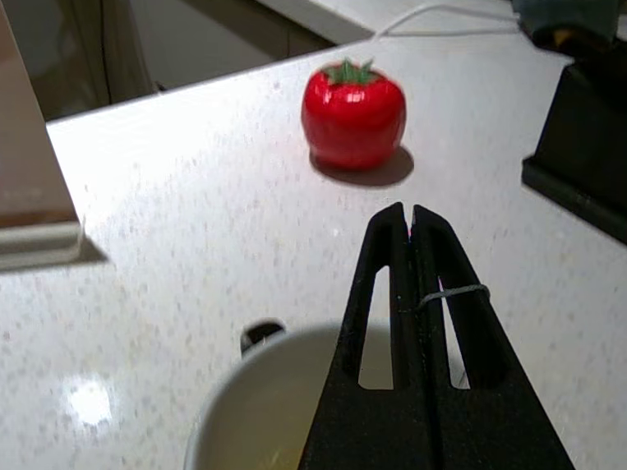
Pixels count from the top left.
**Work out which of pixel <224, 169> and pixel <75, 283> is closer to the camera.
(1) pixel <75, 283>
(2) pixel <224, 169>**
1

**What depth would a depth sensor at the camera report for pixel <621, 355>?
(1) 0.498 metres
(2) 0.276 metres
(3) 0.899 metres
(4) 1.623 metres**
2

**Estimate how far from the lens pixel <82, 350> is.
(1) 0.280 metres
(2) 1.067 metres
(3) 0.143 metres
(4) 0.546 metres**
1

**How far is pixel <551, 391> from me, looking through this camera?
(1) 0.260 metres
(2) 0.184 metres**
1

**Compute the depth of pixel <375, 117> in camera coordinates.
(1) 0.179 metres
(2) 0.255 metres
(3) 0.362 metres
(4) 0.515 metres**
3

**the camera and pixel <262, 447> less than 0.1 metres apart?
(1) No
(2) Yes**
1

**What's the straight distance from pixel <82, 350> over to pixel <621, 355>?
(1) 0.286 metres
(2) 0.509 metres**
1

